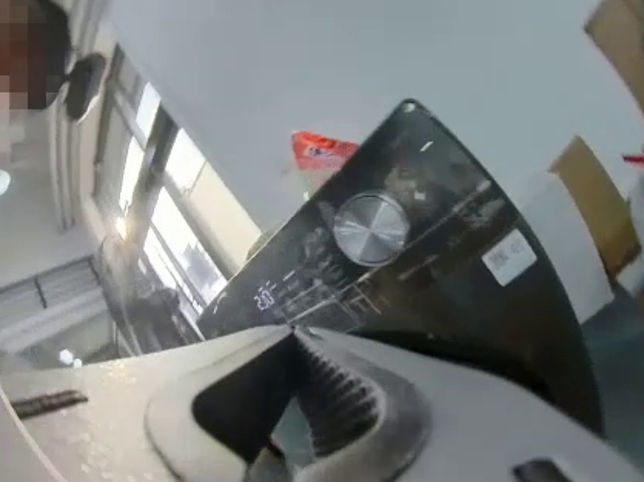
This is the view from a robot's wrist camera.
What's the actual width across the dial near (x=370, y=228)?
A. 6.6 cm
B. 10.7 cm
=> A.
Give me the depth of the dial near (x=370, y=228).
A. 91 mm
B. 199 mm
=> B.
